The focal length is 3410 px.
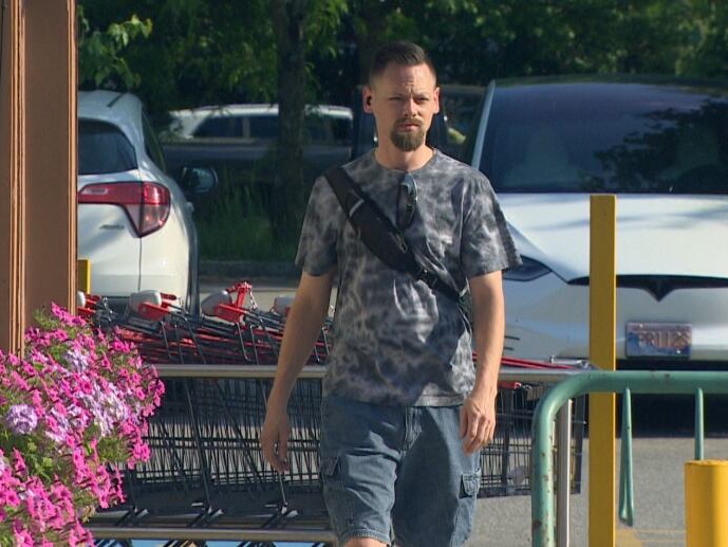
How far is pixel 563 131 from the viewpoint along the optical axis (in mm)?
19689

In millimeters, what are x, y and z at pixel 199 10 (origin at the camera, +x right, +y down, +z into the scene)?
(-1860, -2969, 38498)

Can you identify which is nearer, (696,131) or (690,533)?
(690,533)

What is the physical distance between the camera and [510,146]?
19.3 metres

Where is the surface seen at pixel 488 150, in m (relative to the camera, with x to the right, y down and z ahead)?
(0.70, -0.69, 19.24)

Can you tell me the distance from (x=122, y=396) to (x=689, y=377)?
58.9 inches

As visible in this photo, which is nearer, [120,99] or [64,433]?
[64,433]

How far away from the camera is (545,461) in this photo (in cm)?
839

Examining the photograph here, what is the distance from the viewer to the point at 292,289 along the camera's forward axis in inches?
1316

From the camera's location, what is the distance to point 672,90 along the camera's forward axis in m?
20.8

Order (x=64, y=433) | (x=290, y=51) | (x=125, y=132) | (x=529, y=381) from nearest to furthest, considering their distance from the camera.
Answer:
1. (x=64, y=433)
2. (x=529, y=381)
3. (x=125, y=132)
4. (x=290, y=51)

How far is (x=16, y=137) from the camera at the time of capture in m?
9.69

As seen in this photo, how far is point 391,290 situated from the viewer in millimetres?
8234

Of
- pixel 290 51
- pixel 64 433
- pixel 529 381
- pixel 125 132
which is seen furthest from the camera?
pixel 290 51

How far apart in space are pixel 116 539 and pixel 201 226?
95.0 feet

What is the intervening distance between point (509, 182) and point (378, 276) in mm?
10596

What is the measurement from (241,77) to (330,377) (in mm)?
33853

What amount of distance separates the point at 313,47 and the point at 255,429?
33.1 metres

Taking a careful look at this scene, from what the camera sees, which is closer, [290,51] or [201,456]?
[201,456]

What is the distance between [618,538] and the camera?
47.1 feet

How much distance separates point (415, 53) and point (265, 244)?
28.9 metres

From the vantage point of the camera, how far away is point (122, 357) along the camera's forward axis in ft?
31.0

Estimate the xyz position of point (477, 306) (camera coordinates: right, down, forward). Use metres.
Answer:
(0.27, 0.08, 8.30)
